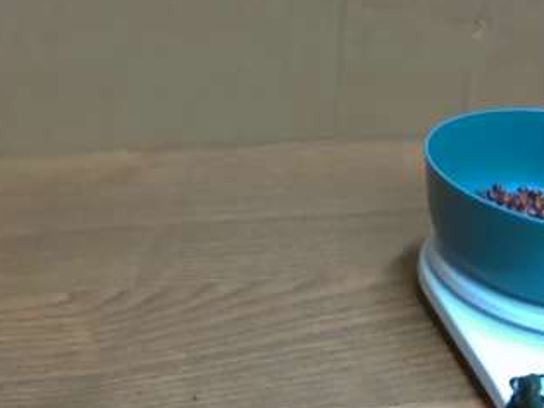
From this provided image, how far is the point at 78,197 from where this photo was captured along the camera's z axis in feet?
1.655

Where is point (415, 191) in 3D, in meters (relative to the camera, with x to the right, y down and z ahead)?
(0.130, -0.011, 0.516)

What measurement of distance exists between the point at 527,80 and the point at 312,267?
0.381 metres

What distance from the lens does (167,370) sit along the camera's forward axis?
12.60 inches

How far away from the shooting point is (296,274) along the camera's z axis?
0.405 m

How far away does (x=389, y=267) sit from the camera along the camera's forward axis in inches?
16.25

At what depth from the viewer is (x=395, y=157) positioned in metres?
0.580

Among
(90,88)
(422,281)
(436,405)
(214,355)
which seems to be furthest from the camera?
(90,88)

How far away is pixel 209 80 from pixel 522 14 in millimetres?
332

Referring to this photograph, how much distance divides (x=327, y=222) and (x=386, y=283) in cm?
8.8

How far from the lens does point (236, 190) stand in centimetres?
51.9

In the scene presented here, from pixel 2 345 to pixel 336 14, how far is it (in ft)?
1.419

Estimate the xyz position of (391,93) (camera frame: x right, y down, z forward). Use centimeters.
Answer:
(12.9, -11.9, 61.8)

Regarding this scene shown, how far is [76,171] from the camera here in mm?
553

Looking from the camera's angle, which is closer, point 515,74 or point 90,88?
point 90,88

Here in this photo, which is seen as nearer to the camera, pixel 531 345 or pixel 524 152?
pixel 531 345

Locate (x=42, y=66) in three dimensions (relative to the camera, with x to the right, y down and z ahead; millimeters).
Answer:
(-232, -139, 553)

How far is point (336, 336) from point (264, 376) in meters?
0.055

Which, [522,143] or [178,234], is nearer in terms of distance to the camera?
[522,143]

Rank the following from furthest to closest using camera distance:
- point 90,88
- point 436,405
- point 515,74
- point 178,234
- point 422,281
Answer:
point 515,74
point 90,88
point 178,234
point 422,281
point 436,405

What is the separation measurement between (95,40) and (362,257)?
0.340m

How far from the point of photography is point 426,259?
15.08 inches

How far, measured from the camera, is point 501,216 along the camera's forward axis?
0.952 feet
